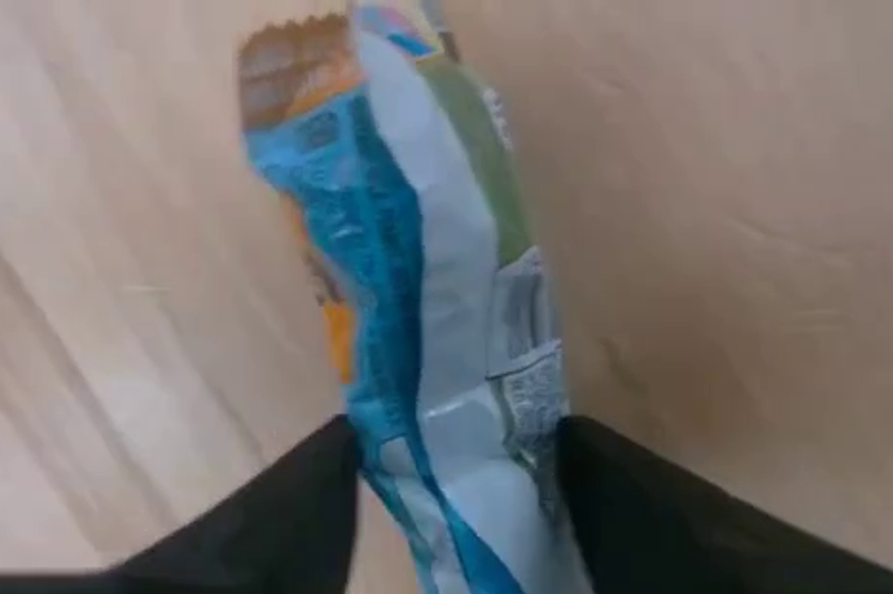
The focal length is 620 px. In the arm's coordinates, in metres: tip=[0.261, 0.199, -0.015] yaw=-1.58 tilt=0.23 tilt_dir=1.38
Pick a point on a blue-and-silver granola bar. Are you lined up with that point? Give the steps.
Blue-and-silver granola bar: pixel (445, 365)
Going straight down, the gripper lands at: (474, 448)
Offset right in the picture ≈ -0.002 m
Offset up in the picture ≈ 0.024 m
Picture right, in the arm's axes = (cos(yaw), sin(yaw)) = (cos(-1.58), sin(-1.58)) = (-0.009, -1.000)
Picture up, in the arm's axes = (-sin(yaw), cos(yaw)) = (1.000, -0.009)
Move = offset right × picture right + offset up × picture up = -0.002 × (-0.009, -1.000) + 0.024 × (1.000, -0.009) = (0.024, 0.002) m
Target = tip + move = (0.261, 0.199) + (0.024, 0.002) = (0.285, 0.201) m
Distance to move = √(0.024² + 0.002²) = 0.024 m
Lined up (within 0.02 m)? 0.024 ≥ 0.02, so no
